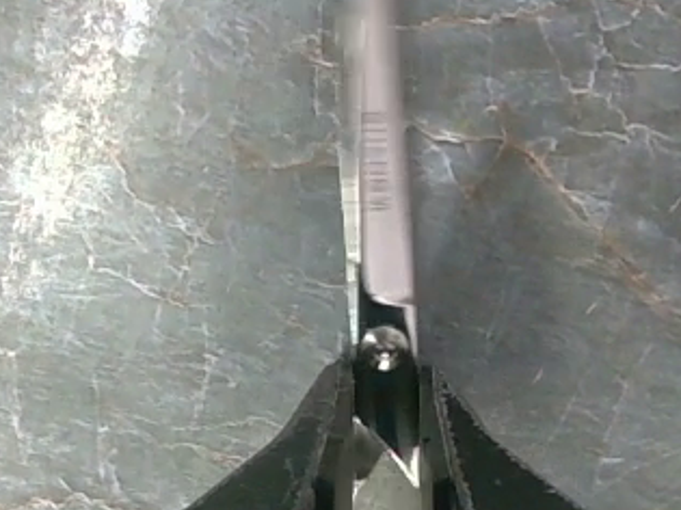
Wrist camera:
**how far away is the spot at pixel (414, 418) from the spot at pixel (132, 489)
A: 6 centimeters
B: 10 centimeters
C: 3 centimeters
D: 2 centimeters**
A: 6 centimeters

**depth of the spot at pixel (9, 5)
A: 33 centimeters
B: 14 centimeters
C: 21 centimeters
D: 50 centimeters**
B: 14 centimeters

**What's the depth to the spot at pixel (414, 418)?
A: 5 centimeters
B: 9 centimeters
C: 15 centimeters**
C: 15 centimeters

